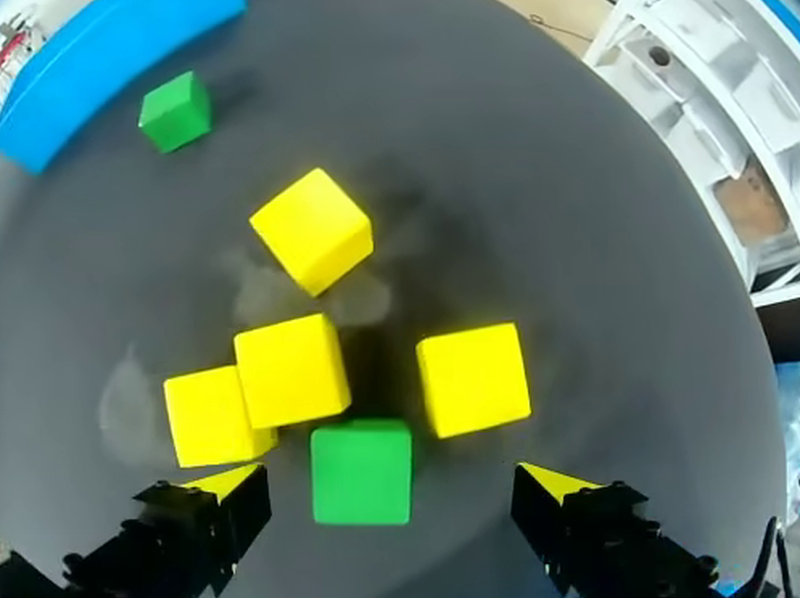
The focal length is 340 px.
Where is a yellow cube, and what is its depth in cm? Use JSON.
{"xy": [292, 370], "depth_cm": 9.6}
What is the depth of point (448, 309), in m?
0.128
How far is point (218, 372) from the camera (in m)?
0.094
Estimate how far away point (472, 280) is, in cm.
12.9
